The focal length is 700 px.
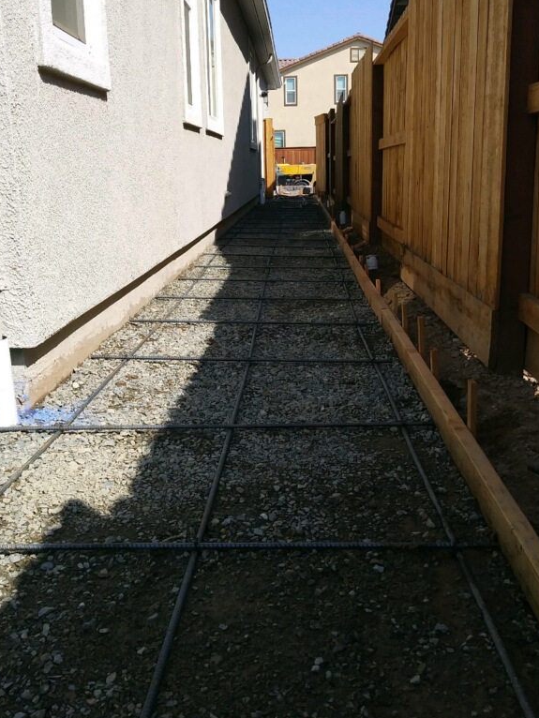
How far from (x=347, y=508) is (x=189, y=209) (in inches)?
220

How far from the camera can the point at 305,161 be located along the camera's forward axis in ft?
119

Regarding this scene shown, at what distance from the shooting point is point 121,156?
4.78 metres

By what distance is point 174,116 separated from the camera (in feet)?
21.8

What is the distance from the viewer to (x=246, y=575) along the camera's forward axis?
218 centimetres

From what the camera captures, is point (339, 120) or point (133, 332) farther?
point (339, 120)

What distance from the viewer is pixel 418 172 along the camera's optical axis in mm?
5528

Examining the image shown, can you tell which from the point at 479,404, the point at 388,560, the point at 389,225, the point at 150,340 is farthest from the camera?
the point at 389,225

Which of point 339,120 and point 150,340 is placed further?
point 339,120

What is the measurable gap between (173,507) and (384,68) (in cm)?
672

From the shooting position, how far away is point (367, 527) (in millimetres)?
2440

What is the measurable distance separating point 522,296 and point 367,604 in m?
1.89

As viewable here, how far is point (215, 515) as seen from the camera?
8.34 ft

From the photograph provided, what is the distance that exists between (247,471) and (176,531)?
523 mm

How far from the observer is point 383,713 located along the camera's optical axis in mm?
1658

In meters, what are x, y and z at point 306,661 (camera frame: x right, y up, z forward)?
(0.09, -0.76, 1.82)

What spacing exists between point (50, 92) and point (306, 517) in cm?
242

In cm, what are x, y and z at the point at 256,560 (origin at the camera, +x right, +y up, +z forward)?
(-4, -64, 226)

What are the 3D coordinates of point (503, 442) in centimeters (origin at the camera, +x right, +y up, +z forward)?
(101, -36, 304)

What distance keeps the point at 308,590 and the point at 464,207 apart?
2682 millimetres

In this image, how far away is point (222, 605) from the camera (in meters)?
2.04

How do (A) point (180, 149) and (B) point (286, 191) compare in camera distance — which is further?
(B) point (286, 191)

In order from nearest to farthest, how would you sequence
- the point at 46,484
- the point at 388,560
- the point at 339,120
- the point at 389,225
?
the point at 388,560, the point at 46,484, the point at 389,225, the point at 339,120
